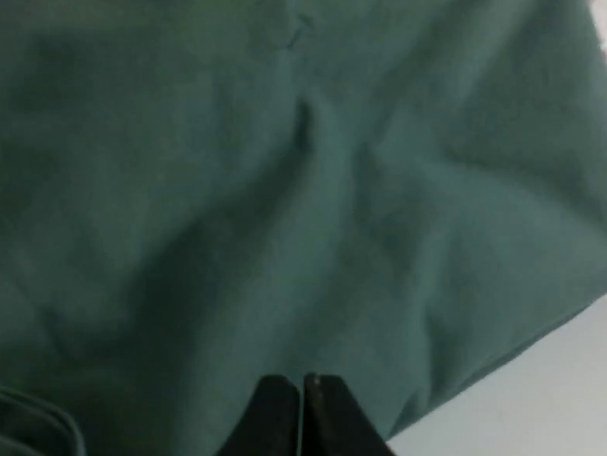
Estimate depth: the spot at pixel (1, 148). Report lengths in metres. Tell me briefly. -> Depth: 0.197 m.
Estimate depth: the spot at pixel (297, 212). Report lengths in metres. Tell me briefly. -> Depth: 0.212 m.
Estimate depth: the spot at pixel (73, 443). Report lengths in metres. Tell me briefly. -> Depth: 0.189 m.
